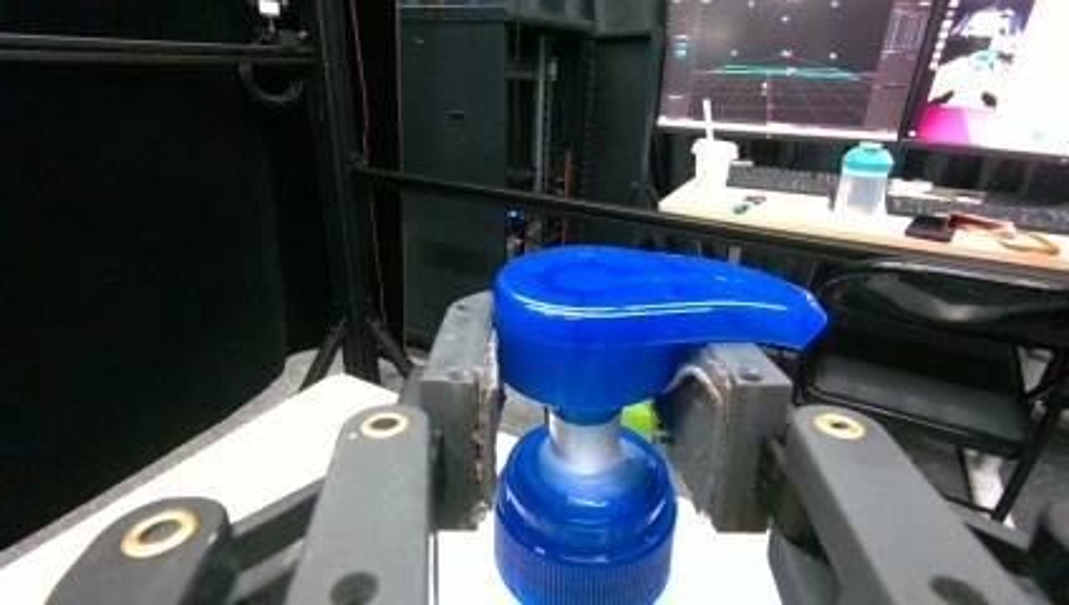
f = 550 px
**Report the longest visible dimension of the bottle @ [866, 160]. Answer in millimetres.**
135 mm

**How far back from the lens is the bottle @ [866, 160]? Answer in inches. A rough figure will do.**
42 in

